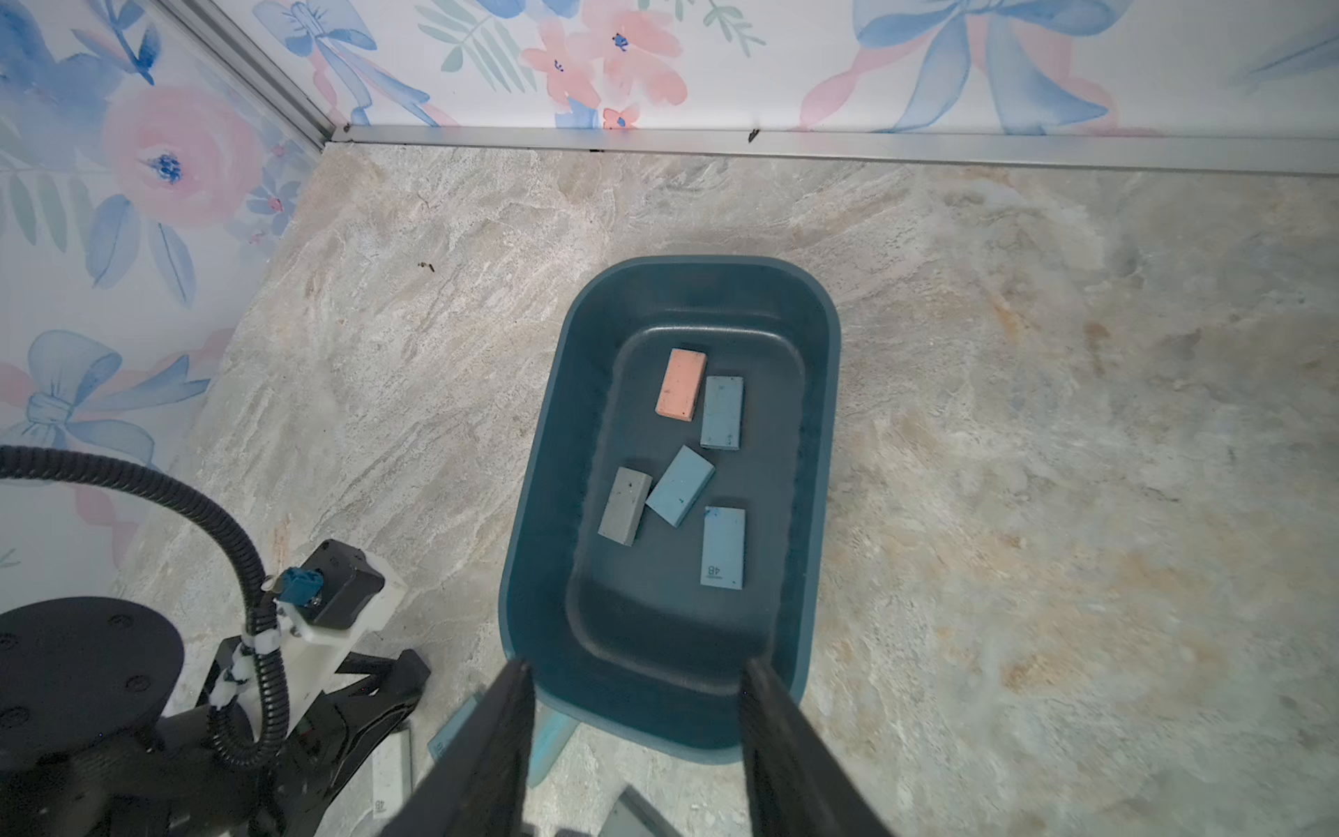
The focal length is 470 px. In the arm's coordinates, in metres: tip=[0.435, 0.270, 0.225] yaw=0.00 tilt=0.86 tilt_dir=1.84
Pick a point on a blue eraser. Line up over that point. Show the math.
Blue eraser: at (690, 469)
Where the gripper would land: (742, 636)
Offset right in the picture ≈ -0.025 m
Offset up in the picture ≈ 0.092 m
Picture right, in the arm's axes = (cos(yaw), sin(yaw)) = (cos(0.00), sin(0.00)) = (1.000, 0.000)
Picture up, in the arm's axes = (-sin(yaw), cos(yaw)) = (0.000, 1.000)
Move = offset right × picture right + offset up × picture up = -0.025 × (1.000, 0.000) + 0.092 × (0.000, 1.000) = (-0.025, 0.092) m
New position = tip + move = (0.435, 0.270) + (-0.025, 0.092) = (0.410, 0.362) m
Distance to move = √((-0.025)² + 0.092²) = 0.095 m
Already lined up (within 0.02 m)? 0.095 ≥ 0.02, so no
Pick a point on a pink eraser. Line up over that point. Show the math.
Pink eraser: at (685, 367)
Where the gripper would land: (742, 636)
Offset right in the picture ≈ -0.026 m
Offset up in the picture ≈ 0.158 m
Picture right, in the arm's axes = (cos(yaw), sin(yaw)) = (cos(0.00), sin(0.00)) = (1.000, 0.000)
Picture up, in the arm's axes = (-sin(yaw), cos(yaw)) = (0.000, 1.000)
Move = offset right × picture right + offset up × picture up = -0.026 × (1.000, 0.000) + 0.158 × (0.000, 1.000) = (-0.026, 0.158) m
New position = tip + move = (0.435, 0.270) + (-0.026, 0.158) = (0.409, 0.428) m
Distance to move = √((-0.026)² + 0.158²) = 0.160 m
Already lined up (within 0.02 m)? 0.160 ≥ 0.02, so no
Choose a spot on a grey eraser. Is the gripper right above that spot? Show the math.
Grey eraser: at (630, 489)
Where the gripper would land: (742, 636)
Offset right in the picture ≈ -0.065 m
Offset up in the picture ≈ 0.081 m
Picture right, in the arm's axes = (cos(yaw), sin(yaw)) = (cos(0.00), sin(0.00)) = (1.000, 0.000)
Picture up, in the arm's axes = (-sin(yaw), cos(yaw)) = (0.000, 1.000)
Move = offset right × picture right + offset up × picture up = -0.065 × (1.000, 0.000) + 0.081 × (0.000, 1.000) = (-0.065, 0.081) m
New position = tip + move = (0.435, 0.270) + (-0.065, 0.081) = (0.370, 0.351) m
Distance to move = √((-0.065)² + 0.081²) = 0.104 m
Lined up (within 0.02 m)? 0.104 ≥ 0.02, so no
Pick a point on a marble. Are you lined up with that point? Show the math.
Marble: at (1076, 669)
Where the gripper would land: (742, 636)
Offset right in the picture ≈ 0.162 m
Offset up in the picture ≈ -0.011 m
Picture right, in the arm's axes = (cos(yaw), sin(yaw)) = (cos(0.00), sin(0.00)) = (1.000, 0.000)
Picture up, in the arm's axes = (-sin(yaw), cos(yaw)) = (0.000, 1.000)
Move = offset right × picture right + offset up × picture up = 0.162 × (1.000, 0.000) + (-0.011) × (0.000, 1.000) = (0.162, -0.011) m
New position = tip + move = (0.435, 0.270) + (0.162, -0.011) = (0.597, 0.259) m
Distance to move = √(0.162² + (-0.011)²) = 0.162 m
Lined up (within 0.02 m)? 0.162 ≥ 0.02, so no
